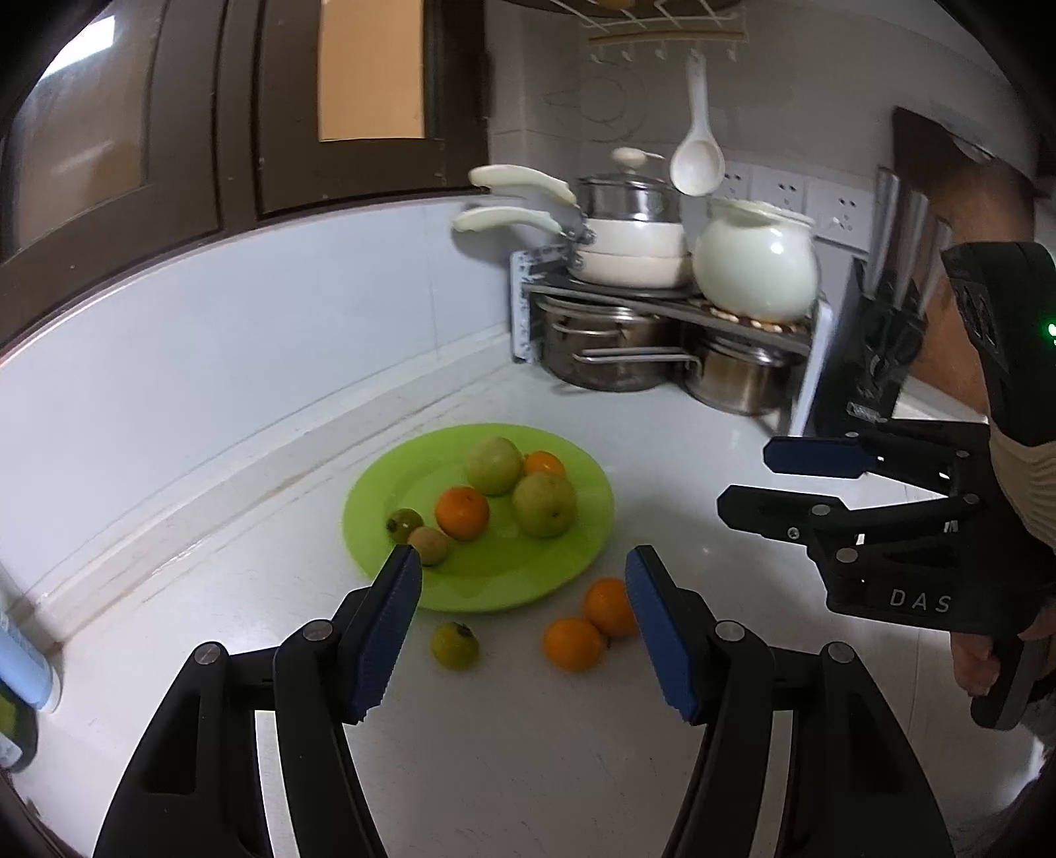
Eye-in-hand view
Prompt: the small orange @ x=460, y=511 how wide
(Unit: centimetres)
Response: 4.0

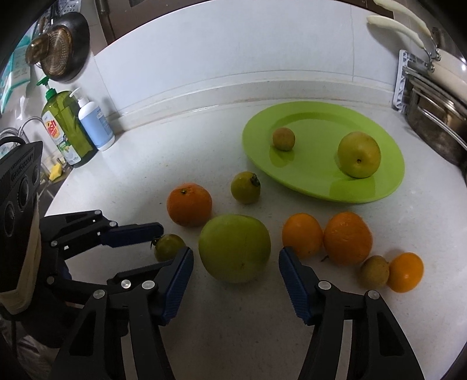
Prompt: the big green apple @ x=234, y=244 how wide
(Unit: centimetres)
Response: 4.6

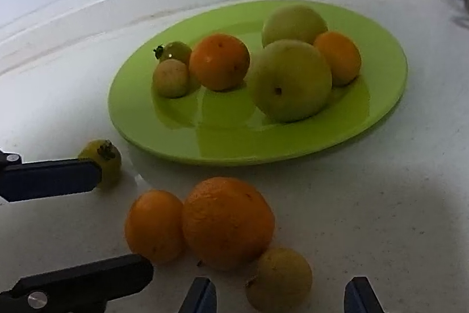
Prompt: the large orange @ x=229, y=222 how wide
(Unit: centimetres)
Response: 3.7

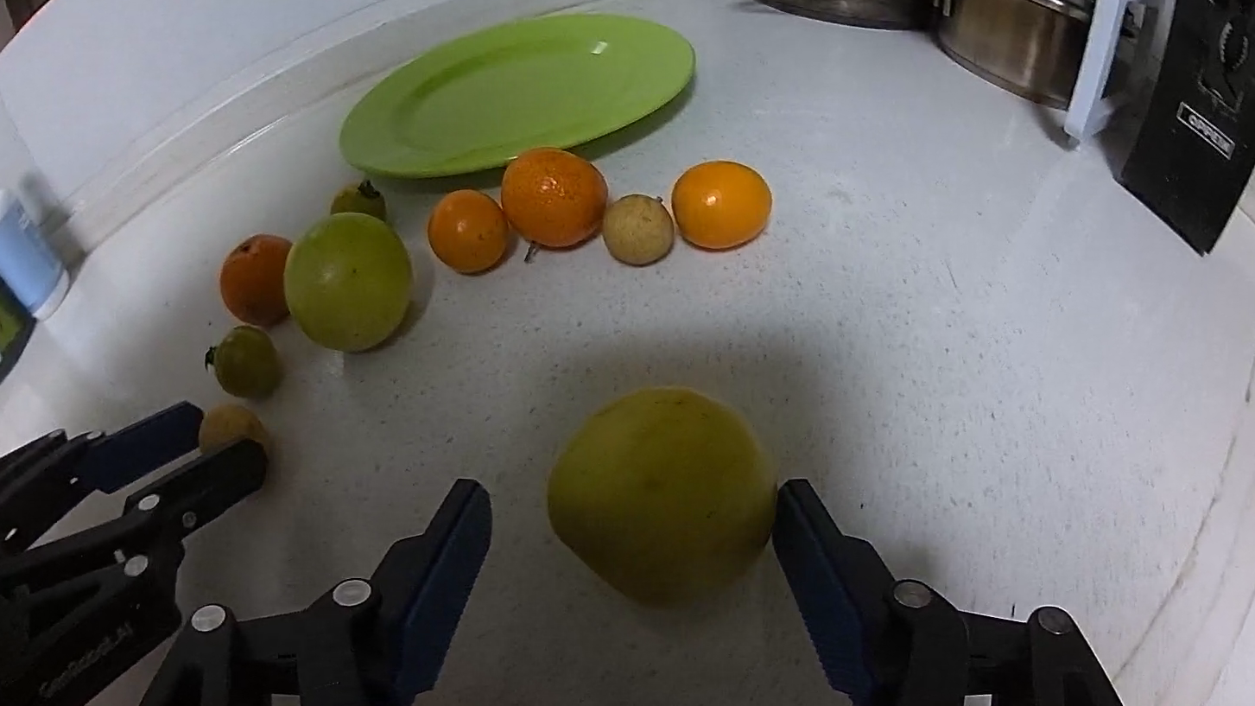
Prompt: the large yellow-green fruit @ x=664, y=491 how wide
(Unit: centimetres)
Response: 4.4

